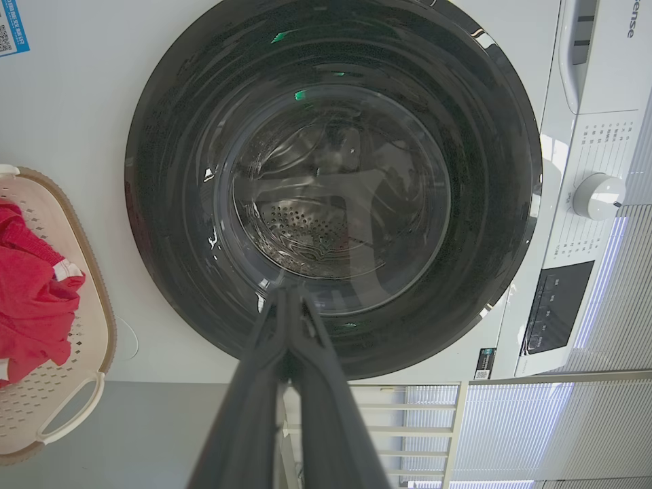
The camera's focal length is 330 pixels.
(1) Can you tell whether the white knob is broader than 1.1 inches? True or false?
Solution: True.
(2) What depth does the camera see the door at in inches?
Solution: The depth is 16.1 inches.
